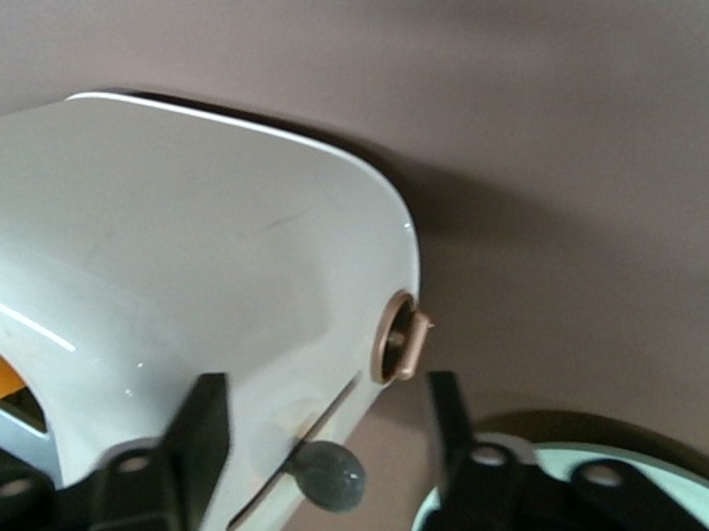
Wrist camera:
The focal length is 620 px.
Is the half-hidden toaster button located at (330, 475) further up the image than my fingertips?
No.
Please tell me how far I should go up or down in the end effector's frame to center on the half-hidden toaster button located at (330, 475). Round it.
Go 4 cm down.
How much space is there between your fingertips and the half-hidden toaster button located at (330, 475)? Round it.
5 cm, roughly.
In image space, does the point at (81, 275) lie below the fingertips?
No.
